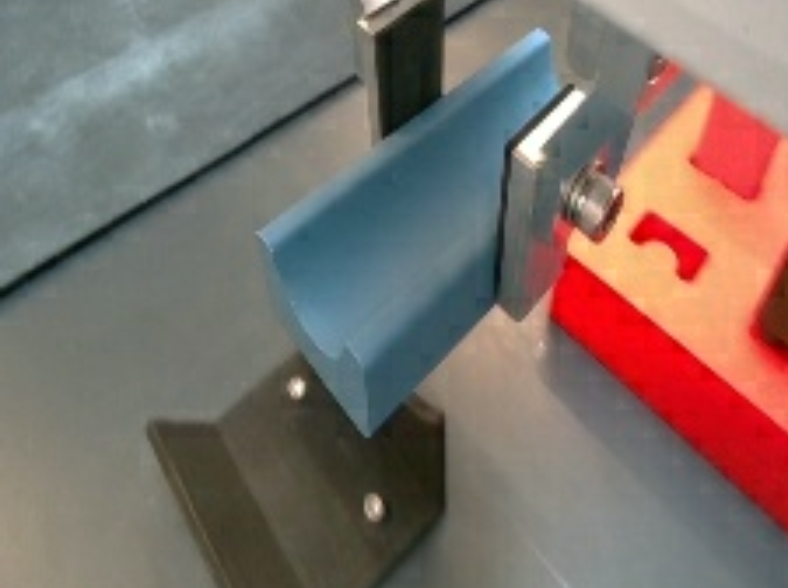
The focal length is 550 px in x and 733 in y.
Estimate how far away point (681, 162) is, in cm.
35.2
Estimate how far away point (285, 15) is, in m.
0.457
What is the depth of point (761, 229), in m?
0.322
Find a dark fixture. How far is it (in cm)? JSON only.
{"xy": [302, 512], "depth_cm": 29.0}
